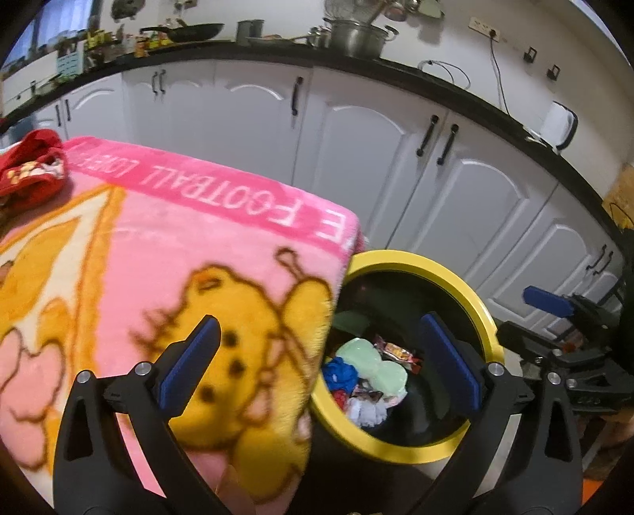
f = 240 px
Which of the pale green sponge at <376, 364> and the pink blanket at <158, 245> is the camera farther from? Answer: The pale green sponge.
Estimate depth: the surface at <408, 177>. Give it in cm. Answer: 65.2 cm.
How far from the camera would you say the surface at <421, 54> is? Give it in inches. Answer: 27.6 in.
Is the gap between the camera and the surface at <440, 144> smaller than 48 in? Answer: Yes.
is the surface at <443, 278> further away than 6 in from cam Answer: Yes.
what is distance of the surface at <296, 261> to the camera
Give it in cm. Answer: 22.3 cm.
